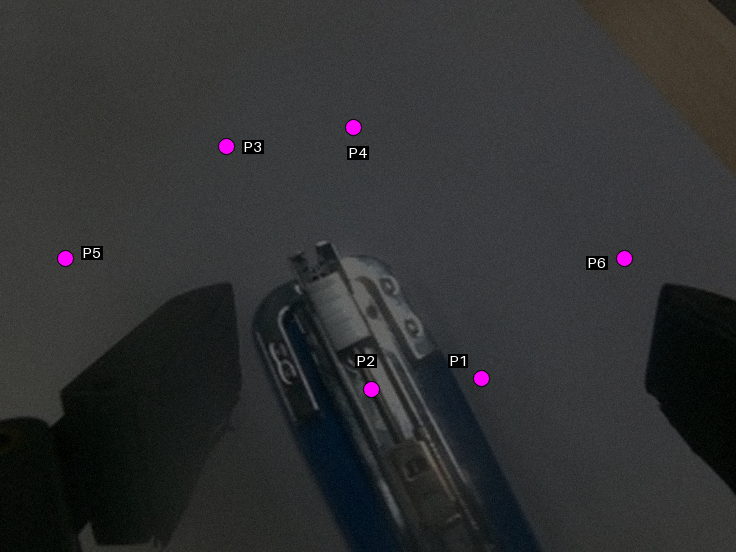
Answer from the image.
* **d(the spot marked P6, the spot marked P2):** 12.1 cm
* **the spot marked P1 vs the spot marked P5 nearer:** The spot marked P1
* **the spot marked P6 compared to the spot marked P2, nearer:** The spot marked P2
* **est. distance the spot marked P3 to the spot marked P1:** 15.1 cm
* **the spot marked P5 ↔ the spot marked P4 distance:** 13.3 cm
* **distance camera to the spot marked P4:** 23.2 cm
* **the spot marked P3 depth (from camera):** 22.9 cm
